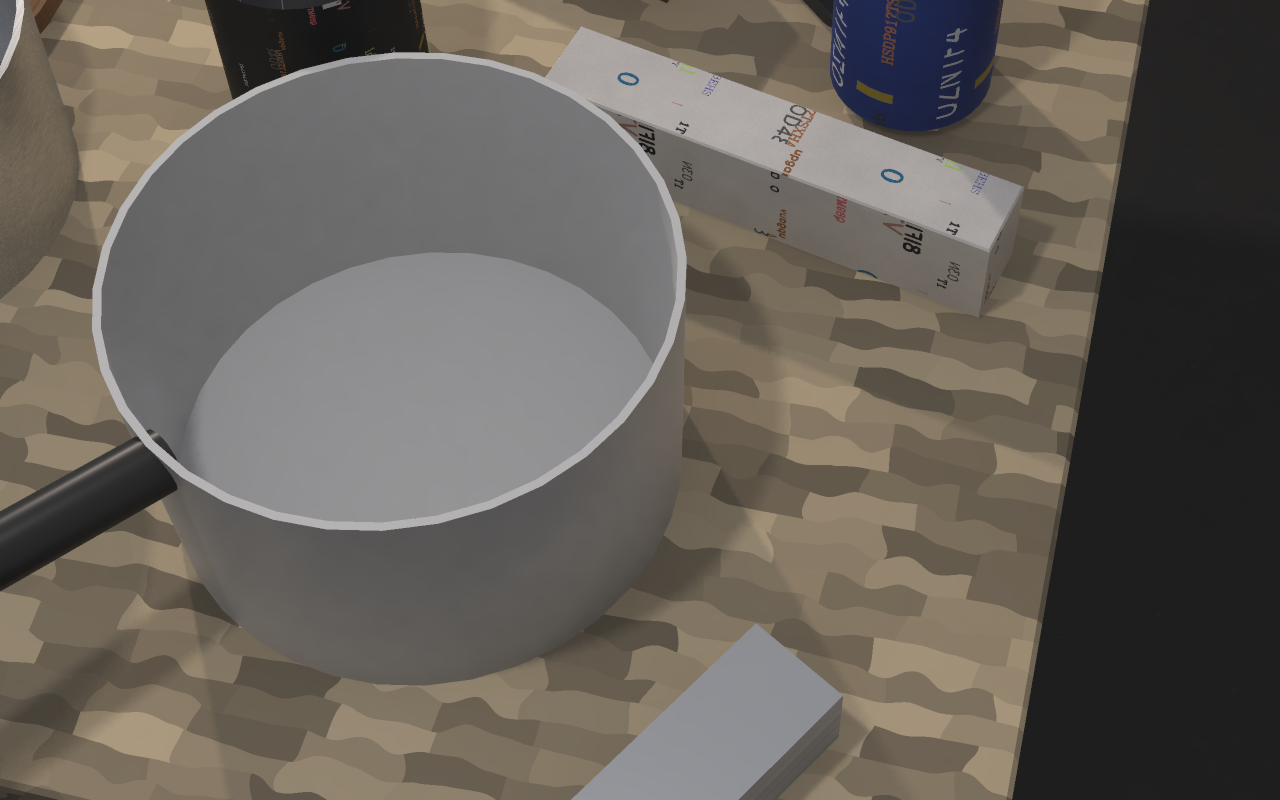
Find the depth of the surface at column 626, row 228. Roughly 793 mm.
Say the depth of the pot @ column 391, row 367. The pot @ column 391, row 367 sits about 837 mm away.
How far does the camera sit from the surface at column 70, row 480? 677 mm from the camera.
depth of the box @ column 804, row 174 It's 834 mm away.
Need the closer of the surface at column 899, row 758 and the surface at column 1257, row 615 to the camera. The surface at column 899, row 758 is nearer.
So how far away from us is the surface at column 472, row 115 in this picture? Roughly 798 mm.
How far away does the surface at column 792, row 195 sit from the point where this was shot? About 842 mm.
